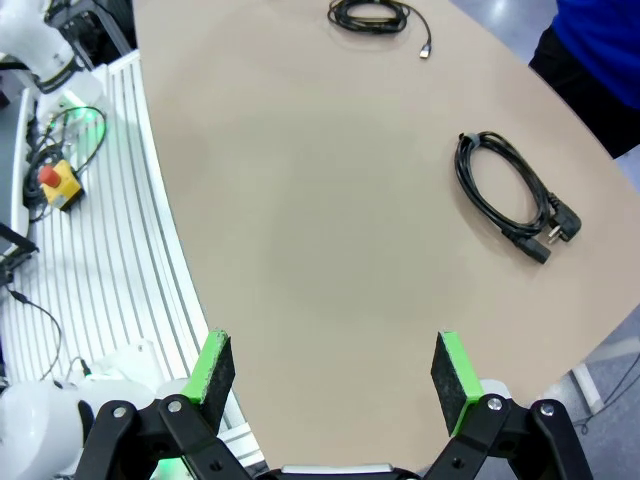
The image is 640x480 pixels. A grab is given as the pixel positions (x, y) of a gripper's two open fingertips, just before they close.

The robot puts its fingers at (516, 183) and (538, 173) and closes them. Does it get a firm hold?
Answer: Yes

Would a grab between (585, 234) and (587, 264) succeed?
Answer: No

